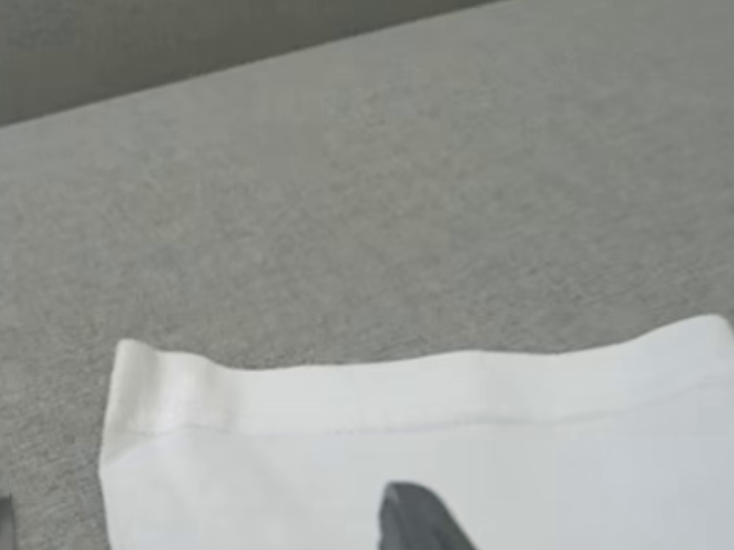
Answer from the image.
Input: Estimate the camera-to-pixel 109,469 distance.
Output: approx. 0.16 meters
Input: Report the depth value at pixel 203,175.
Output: approx. 0.23 meters
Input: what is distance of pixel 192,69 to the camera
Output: approx. 0.42 meters
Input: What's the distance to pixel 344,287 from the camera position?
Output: approx. 0.21 meters
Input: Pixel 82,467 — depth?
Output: approx. 0.17 meters
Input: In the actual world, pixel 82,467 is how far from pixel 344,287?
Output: approx. 0.07 meters
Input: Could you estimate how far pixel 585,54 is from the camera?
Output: approx. 0.30 meters
